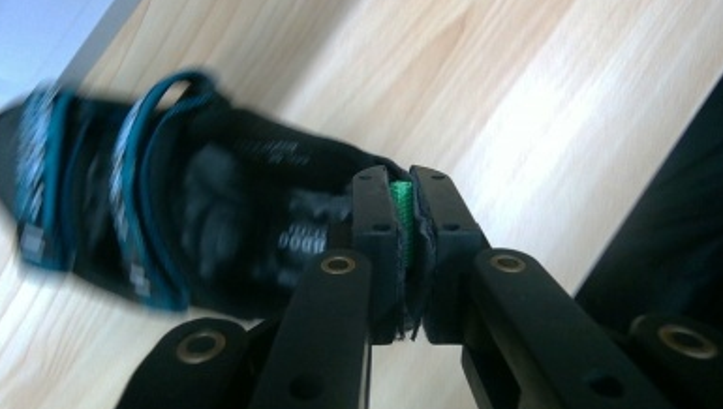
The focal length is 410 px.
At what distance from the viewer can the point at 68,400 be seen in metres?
0.19

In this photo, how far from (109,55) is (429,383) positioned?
0.22 metres

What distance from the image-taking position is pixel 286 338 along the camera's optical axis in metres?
0.06

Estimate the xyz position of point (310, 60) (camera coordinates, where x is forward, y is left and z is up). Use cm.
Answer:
(19.6, 2.4, 6.8)

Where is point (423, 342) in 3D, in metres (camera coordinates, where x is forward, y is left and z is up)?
(0.194, -0.030, -0.066)

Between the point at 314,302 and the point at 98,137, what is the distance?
0.346 feet

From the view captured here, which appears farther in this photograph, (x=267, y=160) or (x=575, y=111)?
(x=575, y=111)

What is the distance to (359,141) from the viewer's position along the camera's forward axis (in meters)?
0.20

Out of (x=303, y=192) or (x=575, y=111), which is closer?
(x=303, y=192)

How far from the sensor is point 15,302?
190mm

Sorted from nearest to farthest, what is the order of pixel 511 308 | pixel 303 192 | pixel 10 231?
pixel 511 308 → pixel 303 192 → pixel 10 231

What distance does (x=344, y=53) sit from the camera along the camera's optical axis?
0.644 ft

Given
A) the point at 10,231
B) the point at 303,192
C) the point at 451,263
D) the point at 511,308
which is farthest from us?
the point at 10,231

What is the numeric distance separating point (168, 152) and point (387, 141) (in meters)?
0.10

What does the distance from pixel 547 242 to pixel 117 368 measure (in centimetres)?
21.3

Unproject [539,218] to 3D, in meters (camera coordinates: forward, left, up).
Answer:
(0.196, -0.087, -0.007)

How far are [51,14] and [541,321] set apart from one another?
0.24m

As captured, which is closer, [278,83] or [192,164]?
[192,164]

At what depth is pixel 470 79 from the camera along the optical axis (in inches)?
7.77

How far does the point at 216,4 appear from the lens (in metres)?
0.20

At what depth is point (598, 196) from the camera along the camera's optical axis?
0.647ft

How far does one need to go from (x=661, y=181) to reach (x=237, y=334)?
0.24 m

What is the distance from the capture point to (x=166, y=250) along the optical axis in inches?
5.19
